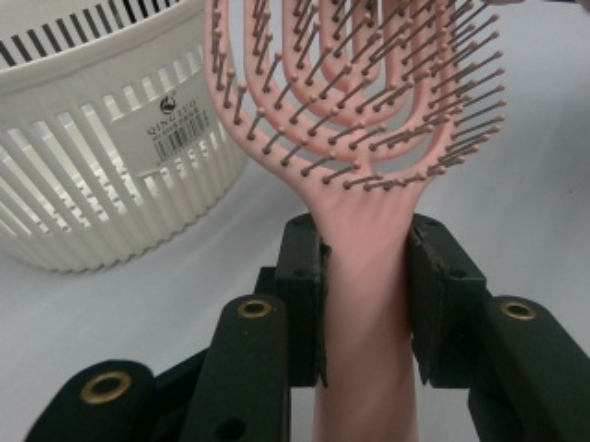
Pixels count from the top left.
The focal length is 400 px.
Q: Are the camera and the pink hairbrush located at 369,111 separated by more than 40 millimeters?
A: Yep
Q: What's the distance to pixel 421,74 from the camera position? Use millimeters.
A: 91 millimeters or so.
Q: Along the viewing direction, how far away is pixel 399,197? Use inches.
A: The depth is 3.6 inches.
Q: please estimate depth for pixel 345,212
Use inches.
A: It's roughly 3.6 inches from the lens.
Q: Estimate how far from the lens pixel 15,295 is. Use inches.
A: The depth is 8.1 inches.
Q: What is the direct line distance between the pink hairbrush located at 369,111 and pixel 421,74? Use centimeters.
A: Around 1.5 centimeters.
